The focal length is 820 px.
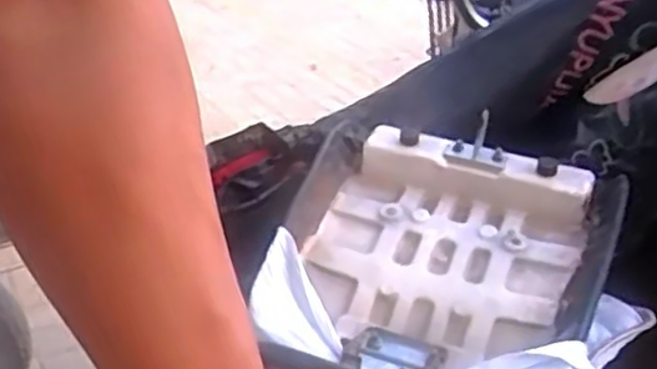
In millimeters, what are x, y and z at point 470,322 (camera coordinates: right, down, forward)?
(122, 119, 703)

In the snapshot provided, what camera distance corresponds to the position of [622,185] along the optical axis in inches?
31.07

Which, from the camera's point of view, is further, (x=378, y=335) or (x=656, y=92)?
(x=656, y=92)

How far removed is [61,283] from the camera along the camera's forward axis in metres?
0.314

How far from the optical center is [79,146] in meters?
0.296

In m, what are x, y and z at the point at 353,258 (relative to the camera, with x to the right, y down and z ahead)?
(0.023, 0.070, 0.768)

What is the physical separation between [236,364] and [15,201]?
0.105 m

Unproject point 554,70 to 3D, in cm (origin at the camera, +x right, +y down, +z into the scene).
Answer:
(24.9, -12.6, 90.9)

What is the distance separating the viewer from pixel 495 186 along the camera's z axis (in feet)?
2.677

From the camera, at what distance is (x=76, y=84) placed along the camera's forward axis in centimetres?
29.5

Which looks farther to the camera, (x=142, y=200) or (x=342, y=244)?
(x=342, y=244)

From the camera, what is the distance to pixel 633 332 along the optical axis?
0.766 m

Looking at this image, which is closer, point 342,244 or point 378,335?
point 378,335

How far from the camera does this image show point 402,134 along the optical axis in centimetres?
87.0

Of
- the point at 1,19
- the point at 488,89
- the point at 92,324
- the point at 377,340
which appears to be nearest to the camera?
the point at 1,19

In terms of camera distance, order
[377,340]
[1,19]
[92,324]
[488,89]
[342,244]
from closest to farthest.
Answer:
[1,19] → [92,324] → [377,340] → [342,244] → [488,89]

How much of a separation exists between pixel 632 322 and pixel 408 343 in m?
0.247

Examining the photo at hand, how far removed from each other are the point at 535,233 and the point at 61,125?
1.893 feet

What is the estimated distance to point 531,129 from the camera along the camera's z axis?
3.045 ft

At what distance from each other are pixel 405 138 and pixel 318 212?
5.56 inches

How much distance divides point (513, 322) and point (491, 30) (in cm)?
42.6

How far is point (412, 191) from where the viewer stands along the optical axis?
83.4 cm

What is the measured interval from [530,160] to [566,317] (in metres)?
0.196
